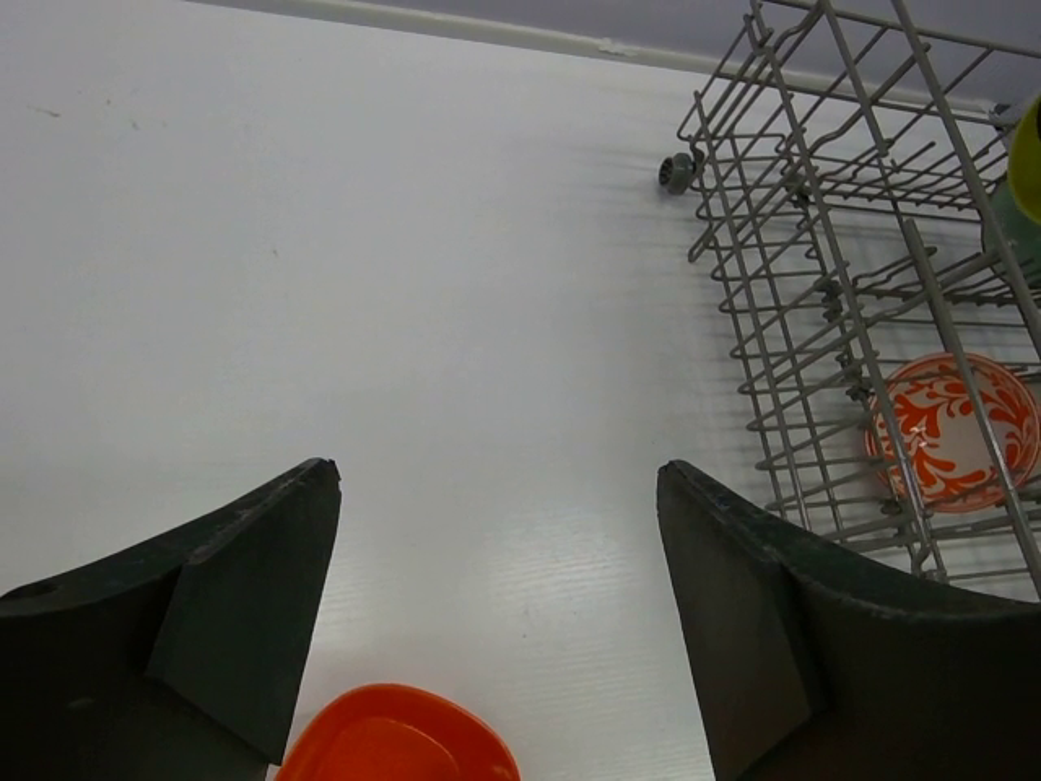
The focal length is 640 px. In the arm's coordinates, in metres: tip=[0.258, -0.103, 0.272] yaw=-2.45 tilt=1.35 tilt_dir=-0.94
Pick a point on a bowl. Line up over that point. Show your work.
Bowl: pixel (940, 435)
Spot straight below the gripper: (403, 615)
Error right in the picture ≈ 0.374 m
Error up in the picture ≈ 0.125 m
Picture right, in the arm's axes = (cos(yaw), sin(yaw)) = (cos(-2.45), sin(-2.45)) = (-0.770, -0.638)
Picture up, in the arm's axes = (-sin(yaw), cos(yaw)) = (0.638, -0.770)
Move = error right × picture right + error up × picture up = 0.374 × (-0.770, -0.638) + 0.125 × (0.638, -0.770) = (-0.208, -0.335) m
New position = tip + move = (0.258, -0.103) + (-0.208, -0.335) = (0.050, -0.438) m
Length of the move = √((-0.208)² + (-0.335)²) = 0.394 m
Lined up before moving (within 0.02 m)? 0.394 ≥ 0.02, so no
